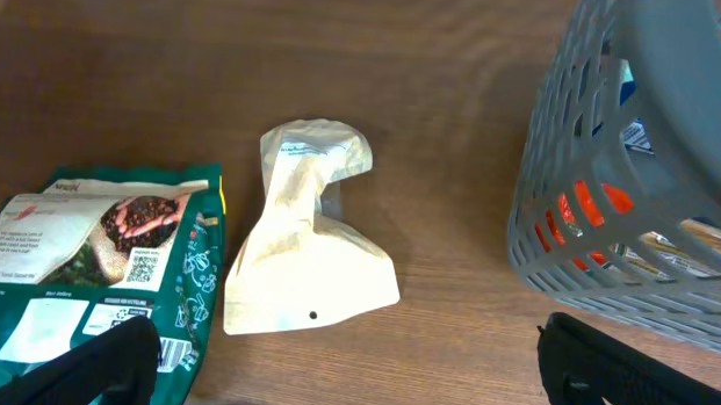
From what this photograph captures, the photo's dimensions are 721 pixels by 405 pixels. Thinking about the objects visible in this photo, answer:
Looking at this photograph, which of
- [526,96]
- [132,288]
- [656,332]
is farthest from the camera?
[526,96]

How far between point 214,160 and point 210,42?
6.41 inches

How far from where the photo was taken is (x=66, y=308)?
27.7cm

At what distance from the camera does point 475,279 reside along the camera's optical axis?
1.125 feet

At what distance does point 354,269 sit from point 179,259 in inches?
5.55

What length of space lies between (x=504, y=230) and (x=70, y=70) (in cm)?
53.1

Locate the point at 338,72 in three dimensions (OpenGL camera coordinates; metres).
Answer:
(-0.025, 0.148, -0.430)

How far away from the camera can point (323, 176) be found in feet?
1.062

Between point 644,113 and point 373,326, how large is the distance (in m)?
0.286

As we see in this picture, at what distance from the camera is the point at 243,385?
32.1cm

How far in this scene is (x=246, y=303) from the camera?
1.083ft

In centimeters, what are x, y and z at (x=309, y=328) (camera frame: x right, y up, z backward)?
(-4.5, -11.3, -33.5)

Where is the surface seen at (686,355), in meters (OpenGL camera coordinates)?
(0.274, -0.129, -0.313)

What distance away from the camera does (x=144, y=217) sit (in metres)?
0.306

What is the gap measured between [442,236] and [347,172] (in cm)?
10.9

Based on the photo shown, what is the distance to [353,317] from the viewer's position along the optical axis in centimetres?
33.7

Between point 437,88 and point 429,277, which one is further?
point 437,88

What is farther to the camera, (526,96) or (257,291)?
(526,96)

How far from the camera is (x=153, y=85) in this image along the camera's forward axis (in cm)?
43.7

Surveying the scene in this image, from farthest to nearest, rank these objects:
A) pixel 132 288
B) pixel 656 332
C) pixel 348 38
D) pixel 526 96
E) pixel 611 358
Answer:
pixel 348 38, pixel 526 96, pixel 656 332, pixel 132 288, pixel 611 358

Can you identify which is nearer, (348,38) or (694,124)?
(694,124)

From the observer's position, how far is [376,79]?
42.4cm

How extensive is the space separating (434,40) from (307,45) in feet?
0.493
